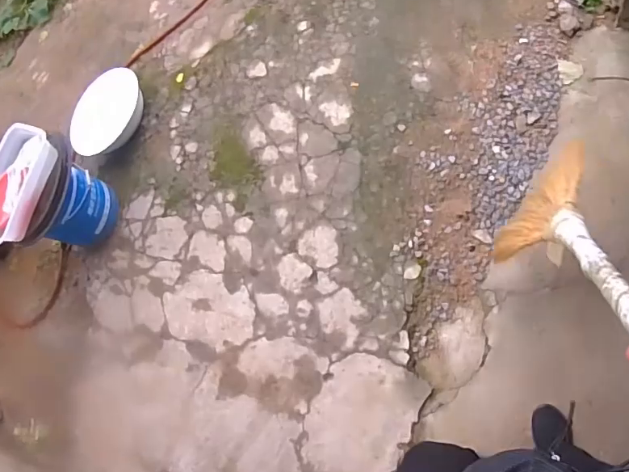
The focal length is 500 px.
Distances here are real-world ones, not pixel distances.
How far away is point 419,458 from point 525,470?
360 mm

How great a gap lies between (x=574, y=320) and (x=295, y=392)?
0.840 m

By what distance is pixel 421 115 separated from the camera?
1509 mm

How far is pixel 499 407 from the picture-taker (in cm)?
121.6

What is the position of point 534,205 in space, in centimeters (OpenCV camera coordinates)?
(45.0, -7.1, 95.7)

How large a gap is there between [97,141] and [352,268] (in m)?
1.128

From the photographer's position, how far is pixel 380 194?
4.943 ft

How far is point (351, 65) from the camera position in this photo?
164.2 centimetres

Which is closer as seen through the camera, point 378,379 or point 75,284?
point 378,379

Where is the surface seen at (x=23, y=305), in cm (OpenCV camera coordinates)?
(-131.5, 26.5, 193.8)

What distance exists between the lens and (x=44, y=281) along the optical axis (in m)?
1.918

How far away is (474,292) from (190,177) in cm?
105.8

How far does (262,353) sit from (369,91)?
90.4 cm

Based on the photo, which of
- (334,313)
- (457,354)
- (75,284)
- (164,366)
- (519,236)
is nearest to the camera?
(519,236)

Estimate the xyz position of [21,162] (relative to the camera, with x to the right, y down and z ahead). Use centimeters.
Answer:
(-100.7, -27.2, 147.4)

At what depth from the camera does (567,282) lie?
4.043ft

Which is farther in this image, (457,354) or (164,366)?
(164,366)

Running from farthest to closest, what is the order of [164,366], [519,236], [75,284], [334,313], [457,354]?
1. [75,284]
2. [164,366]
3. [334,313]
4. [457,354]
5. [519,236]

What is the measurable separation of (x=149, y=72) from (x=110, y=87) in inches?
7.36

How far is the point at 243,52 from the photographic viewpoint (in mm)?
1833

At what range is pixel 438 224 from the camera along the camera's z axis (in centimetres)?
143.8

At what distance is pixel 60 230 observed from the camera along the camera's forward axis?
1.653 m

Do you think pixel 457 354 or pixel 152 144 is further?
pixel 152 144
